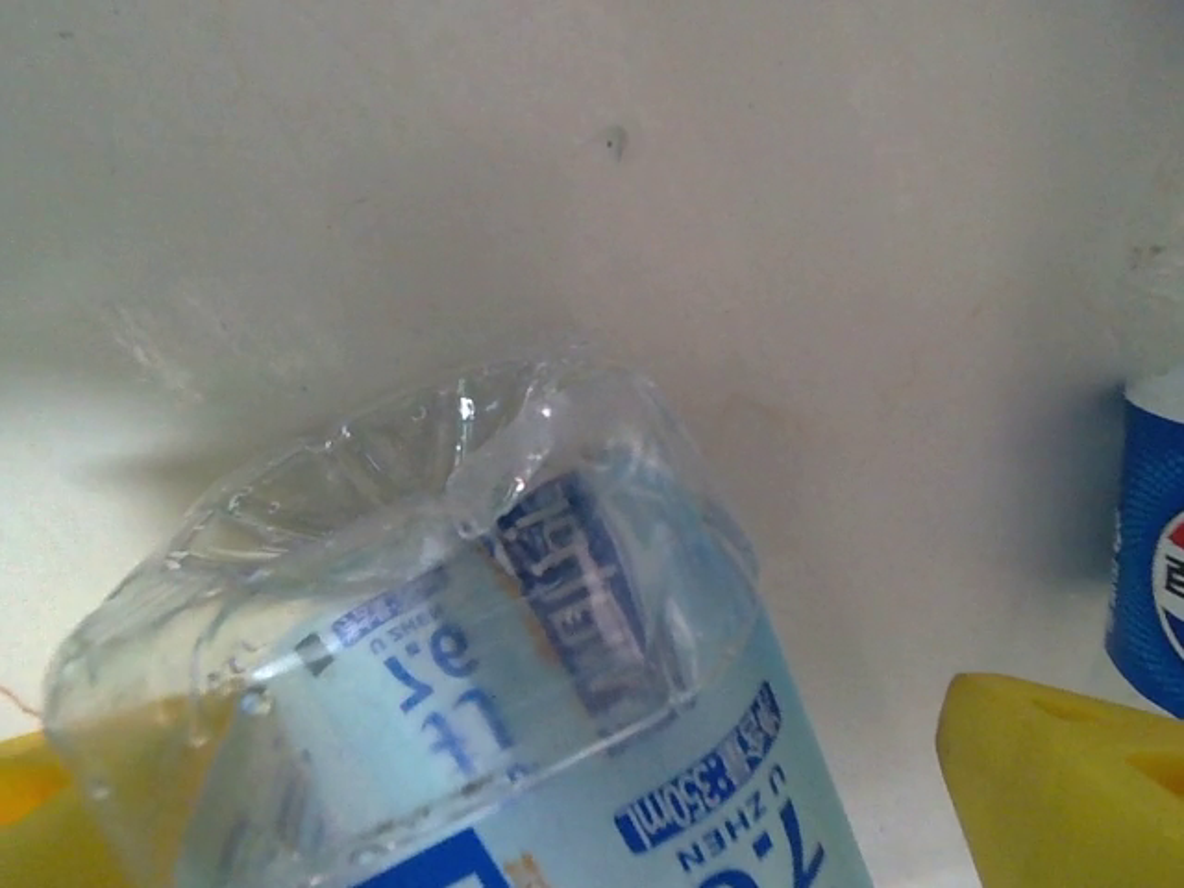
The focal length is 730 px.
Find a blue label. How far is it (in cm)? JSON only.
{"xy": [1144, 639], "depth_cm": 10.3}
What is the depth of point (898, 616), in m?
0.122
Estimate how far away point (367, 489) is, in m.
0.100
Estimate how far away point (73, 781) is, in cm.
6.8
